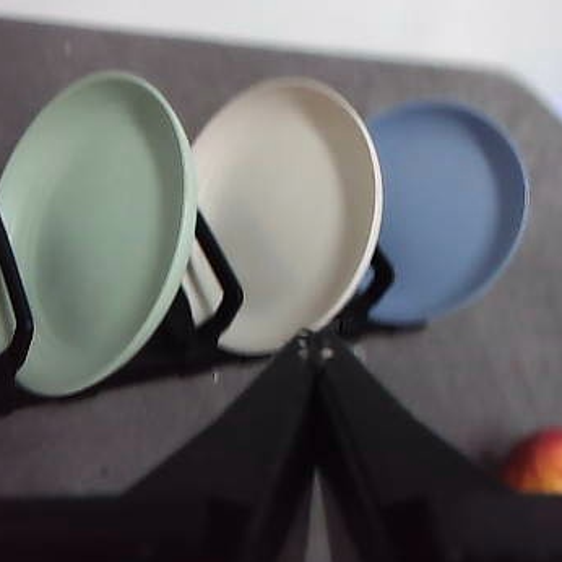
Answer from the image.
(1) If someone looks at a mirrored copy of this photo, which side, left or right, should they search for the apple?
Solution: left
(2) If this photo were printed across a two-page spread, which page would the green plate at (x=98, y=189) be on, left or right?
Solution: left
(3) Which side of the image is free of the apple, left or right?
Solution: left
